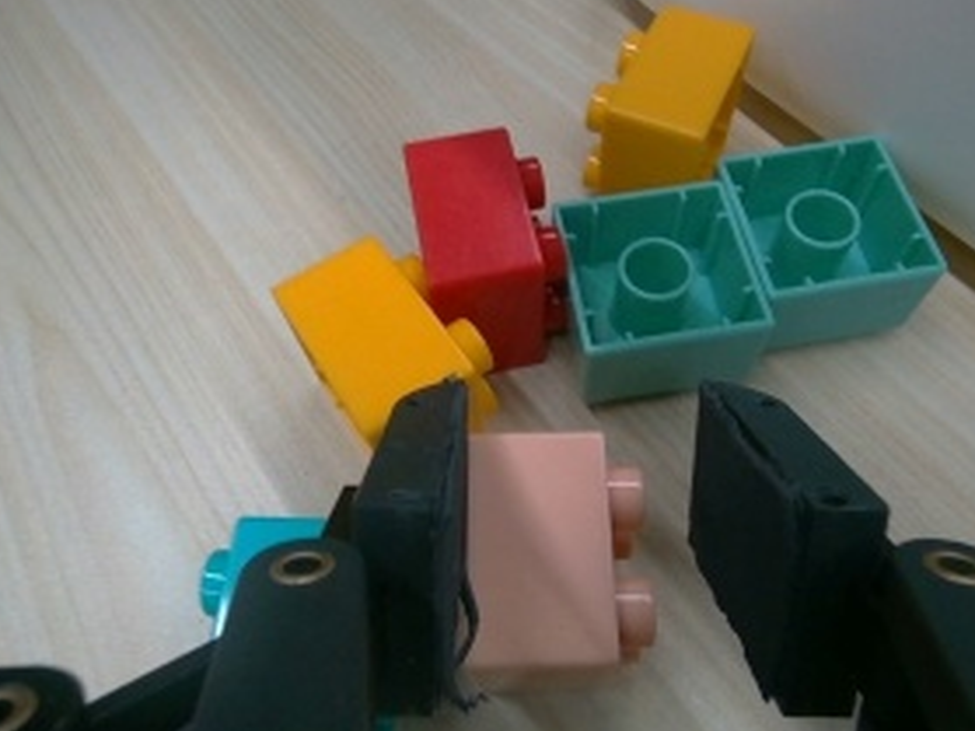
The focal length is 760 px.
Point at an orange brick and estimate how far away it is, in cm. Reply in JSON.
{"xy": [372, 330], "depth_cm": 11.5}
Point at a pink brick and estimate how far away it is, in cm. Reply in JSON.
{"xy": [539, 557], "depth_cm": 8.8}
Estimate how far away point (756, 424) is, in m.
0.084
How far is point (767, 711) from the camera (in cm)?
11.8
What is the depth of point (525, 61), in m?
0.187
